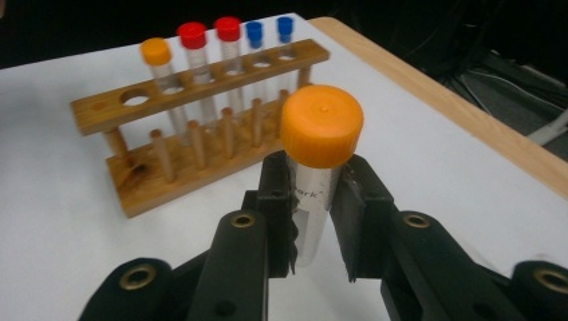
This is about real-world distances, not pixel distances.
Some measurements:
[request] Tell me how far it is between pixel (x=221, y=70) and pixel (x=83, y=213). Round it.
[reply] Around 18 centimeters.
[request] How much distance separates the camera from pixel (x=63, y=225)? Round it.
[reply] Maybe 25 centimeters.
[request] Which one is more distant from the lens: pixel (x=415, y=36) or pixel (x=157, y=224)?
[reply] I'd go with pixel (x=415, y=36).
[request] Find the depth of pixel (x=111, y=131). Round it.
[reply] 23 centimeters from the camera.
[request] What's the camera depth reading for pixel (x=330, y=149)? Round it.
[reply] 6 centimeters or so.
